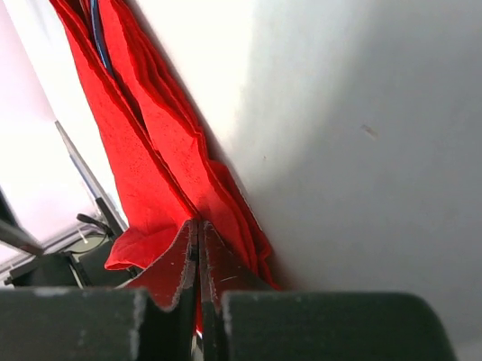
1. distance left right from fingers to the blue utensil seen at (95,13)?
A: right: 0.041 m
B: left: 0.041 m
B: left: 0.041 m
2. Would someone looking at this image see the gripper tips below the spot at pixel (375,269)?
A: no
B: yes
A: no
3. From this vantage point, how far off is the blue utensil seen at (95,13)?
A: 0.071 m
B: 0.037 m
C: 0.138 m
C: 0.138 m
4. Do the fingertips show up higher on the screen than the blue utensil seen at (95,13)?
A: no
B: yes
A: no
